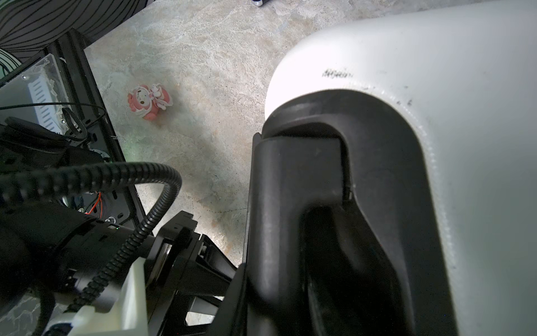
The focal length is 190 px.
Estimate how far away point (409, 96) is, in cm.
6.4
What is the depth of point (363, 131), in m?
0.07
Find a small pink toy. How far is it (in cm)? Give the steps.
Location: (148, 100)
Edges: (134, 112), (163, 88)
Apparent size = √((163 - 134)² + (112 - 88)²) = 38 px
Physical size ≈ 6.0 cm
Distance = focal length × physical size / apparent size = 190 × 6.0 / 38 = 30.0 cm
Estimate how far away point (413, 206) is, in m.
0.06
